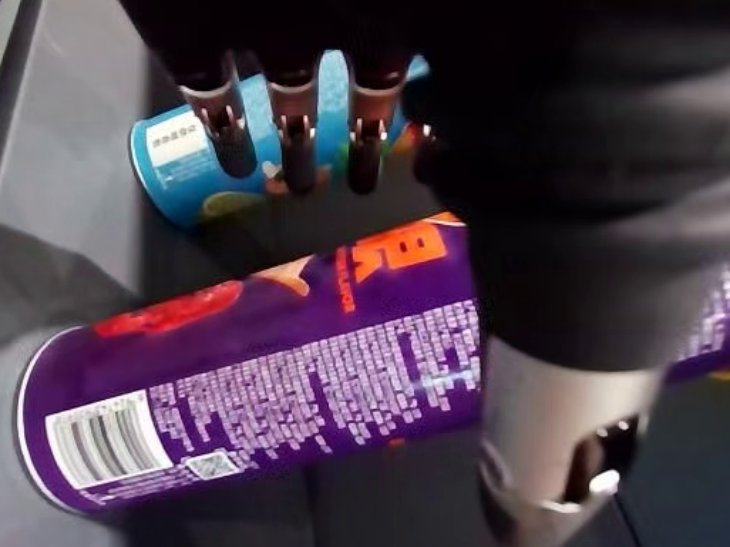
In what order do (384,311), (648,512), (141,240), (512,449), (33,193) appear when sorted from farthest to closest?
(648,512) > (141,240) > (33,193) > (384,311) > (512,449)

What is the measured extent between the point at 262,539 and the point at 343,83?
0.239 meters

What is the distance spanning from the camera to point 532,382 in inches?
2.52

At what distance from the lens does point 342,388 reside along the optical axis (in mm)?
110

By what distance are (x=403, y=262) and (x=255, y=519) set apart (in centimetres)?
19.1

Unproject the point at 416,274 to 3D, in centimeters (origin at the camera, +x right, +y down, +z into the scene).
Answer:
(1.3, 0.0, 11.2)

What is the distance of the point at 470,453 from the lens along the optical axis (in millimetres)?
293

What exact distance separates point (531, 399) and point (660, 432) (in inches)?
10.28

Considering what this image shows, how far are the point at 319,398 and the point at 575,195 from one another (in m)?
0.081

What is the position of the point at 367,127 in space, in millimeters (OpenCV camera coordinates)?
(1, -48, 143)

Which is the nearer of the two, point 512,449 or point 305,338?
point 512,449

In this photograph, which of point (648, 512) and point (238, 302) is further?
point (648, 512)

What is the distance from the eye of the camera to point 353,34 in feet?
0.243

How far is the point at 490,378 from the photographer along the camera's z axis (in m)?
0.072

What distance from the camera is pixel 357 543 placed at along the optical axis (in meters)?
0.280

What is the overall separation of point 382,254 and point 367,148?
5.2 cm

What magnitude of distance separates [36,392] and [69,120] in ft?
0.396

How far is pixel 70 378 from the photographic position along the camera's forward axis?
12.2 cm

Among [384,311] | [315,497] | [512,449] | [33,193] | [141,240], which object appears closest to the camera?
[512,449]

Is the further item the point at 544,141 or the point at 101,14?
the point at 101,14

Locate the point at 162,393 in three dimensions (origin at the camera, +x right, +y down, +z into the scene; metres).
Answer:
(-0.056, 0.033, 0.116)

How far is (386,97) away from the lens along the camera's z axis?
0.130 meters

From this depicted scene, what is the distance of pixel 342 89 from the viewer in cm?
20.3
